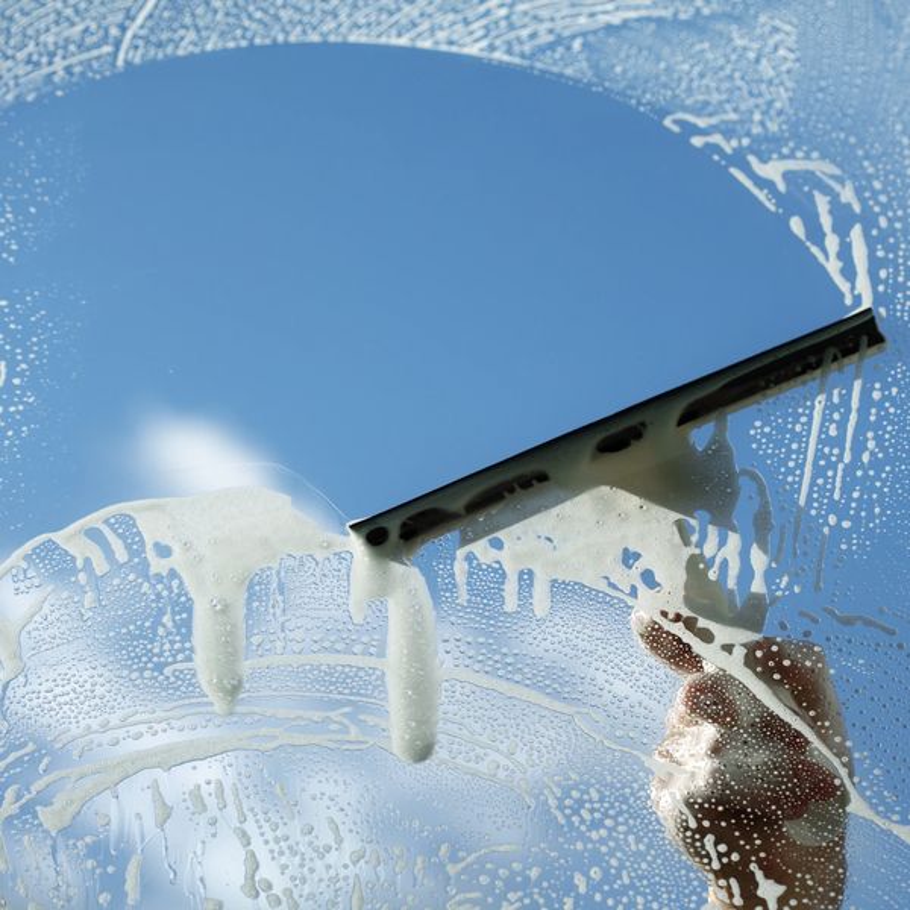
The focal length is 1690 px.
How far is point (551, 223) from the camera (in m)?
0.902
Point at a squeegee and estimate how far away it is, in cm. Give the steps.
Location: (622, 442)
Endpoints: (372, 546), (881, 337)
Size in pixels = √((881 - 372)² + (546 - 337)²) = 550 px
Actual size ≈ 29.0 cm
Distance = focal length × actual size / size in pixels = 1690 × 29.0 / 550 = 89.1 cm
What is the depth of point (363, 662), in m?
1.048
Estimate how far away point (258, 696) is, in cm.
105.6
